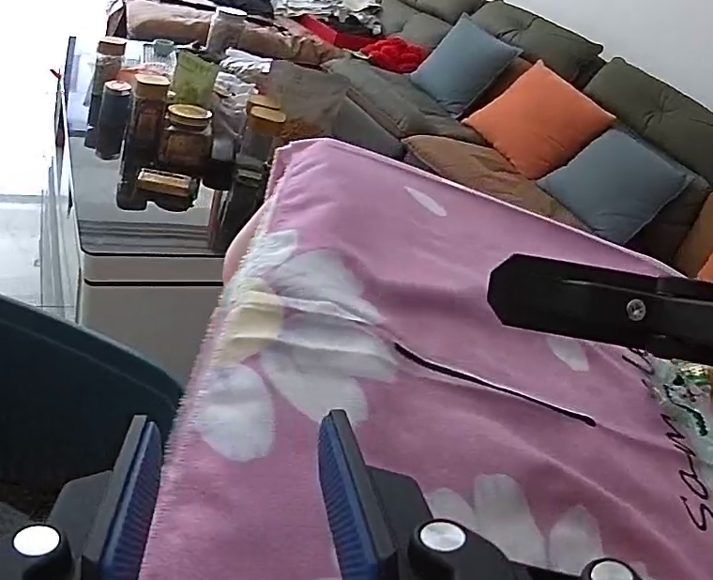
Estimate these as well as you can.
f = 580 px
Question: Which is closest to the camera between pixel (484, 44) and pixel (496, 505)? Use a full sentence.
Answer: Between pixel (484, 44) and pixel (496, 505), the one that comes first in depth is pixel (496, 505).

Question: Pixel (341, 393) closer than 0.46 m to the lens? Yes or no?
Answer: Yes.

Question: Pick the nearer of pixel (84, 427) and pixel (3, 22). Use a full sentence.
Answer: Of pixel (84, 427) and pixel (3, 22), nearest the camera position is pixel (84, 427).

Question: Measure how far pixel (3, 22) and pixel (341, 393) are from each other. Round it. Use a full sentence.
Answer: A straight line from pixel (3, 22) to pixel (341, 393) would be 3.69 m long.

Question: How far is it from pixel (84, 427) over to pixel (484, 44)? Round it. Use a full sentence.
Answer: The estimated distance from pixel (484, 44) to pixel (84, 427) is 2.32 m.

